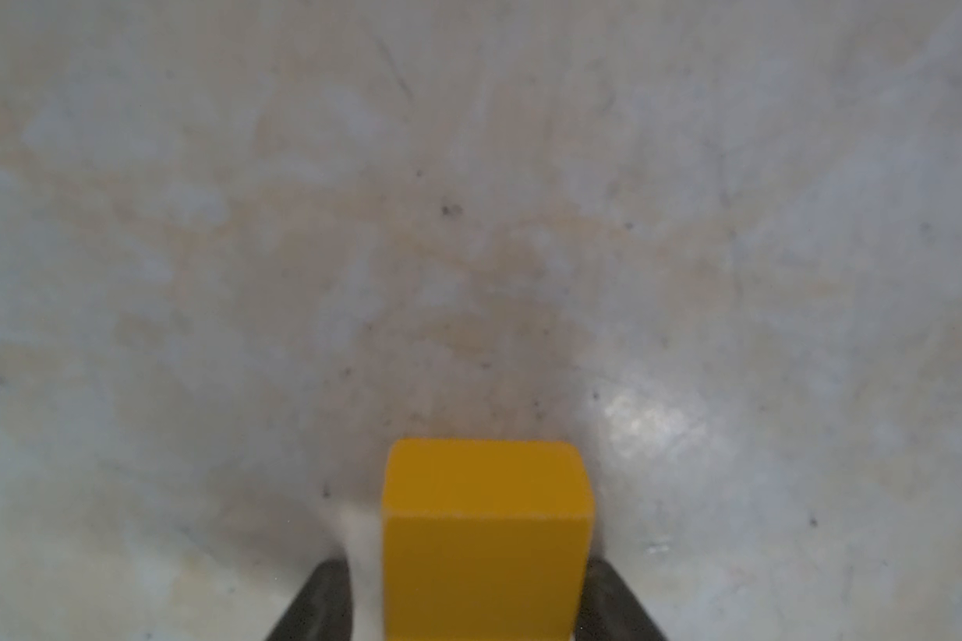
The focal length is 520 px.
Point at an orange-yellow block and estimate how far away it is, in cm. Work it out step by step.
Location: (486, 503)
Edge pixels: (383, 579), (581, 579)
Apparent span = 581 − 383 = 198 px
Real span ≈ 2.7 cm
Depth = focal length × real span ÷ apparent span = 520 × 2.7 ÷ 198 = 7.1 cm
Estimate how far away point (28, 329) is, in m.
0.072
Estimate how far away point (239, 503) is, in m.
0.083
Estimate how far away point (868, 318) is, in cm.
7.1
